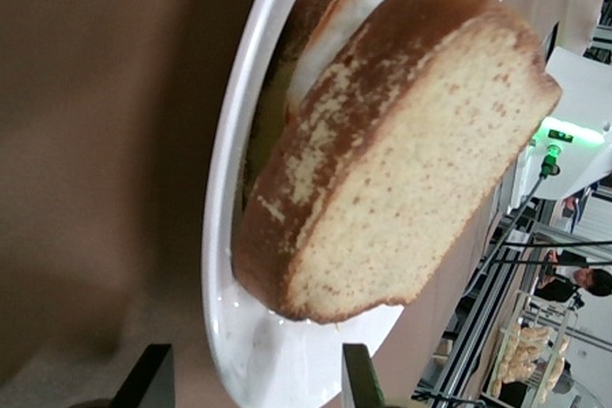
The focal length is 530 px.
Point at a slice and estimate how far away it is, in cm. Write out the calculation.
Location: (409, 130)
Endpoints: (278, 312), (499, 3)
Size in the image = sqrt((499 - 278)**2 + (312 - 3)**2) = 380 px
Real size ~ 9.3 cm
Distance = focal length * real size / size in the image = 530 * 9.3 / 380 = 13.0 cm
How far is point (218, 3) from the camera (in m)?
0.142
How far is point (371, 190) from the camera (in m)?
0.132
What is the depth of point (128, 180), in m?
0.133
